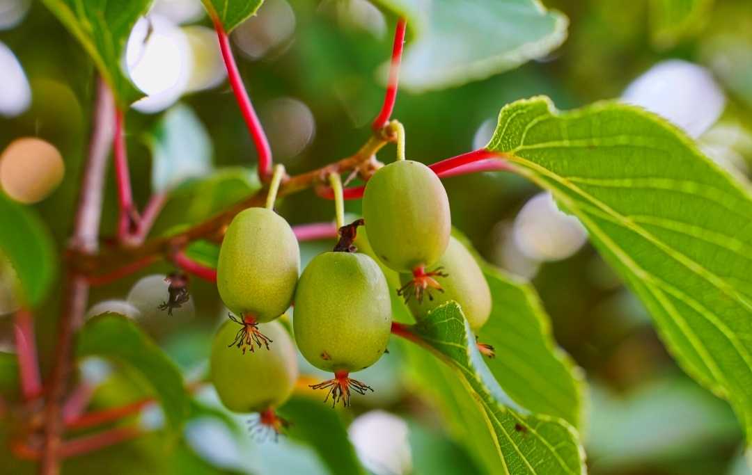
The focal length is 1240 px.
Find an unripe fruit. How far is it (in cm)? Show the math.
Position in the image: (342, 313)
Endpoints: (342, 252), (342, 371)
Span in the image = 371 − 252 = 119 px
Actual span ≈ 2.3 cm
Distance = focal length × actual span ÷ span in the image = 1240 × 2.3 ÷ 119 = 24.0 cm
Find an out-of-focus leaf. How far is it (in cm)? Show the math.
Position in the image: (138, 357)
Endpoints: (90, 319), (188, 405)
Span in the image = √((188 − 90)² + (405 − 319)²) = 130 px
Actual span ≈ 3.6 cm
Distance = focal length × actual span ÷ span in the image = 1240 × 3.6 ÷ 130 = 34.3 cm
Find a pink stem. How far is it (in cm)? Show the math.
Position in the image: (244, 102)
Endpoints: (214, 18), (269, 176)
Span in the image = √((269 − 214)² + (176 − 18)²) = 167 px
Actual span ≈ 3.8 cm
Distance = focal length × actual span ÷ span in the image = 1240 × 3.8 ÷ 167 = 28.2 cm
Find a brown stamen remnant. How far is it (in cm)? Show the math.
Position in the image: (341, 388)
Endpoints: (310, 388), (372, 388)
Span in the image = 372 − 310 = 62 px
Actual span ≈ 1.3 cm
Distance = focal length × actual span ÷ span in the image = 1240 × 1.3 ÷ 62 = 26.0 cm
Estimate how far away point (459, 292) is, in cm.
26.1
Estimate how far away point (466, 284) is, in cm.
26.2
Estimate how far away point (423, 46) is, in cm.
26.2
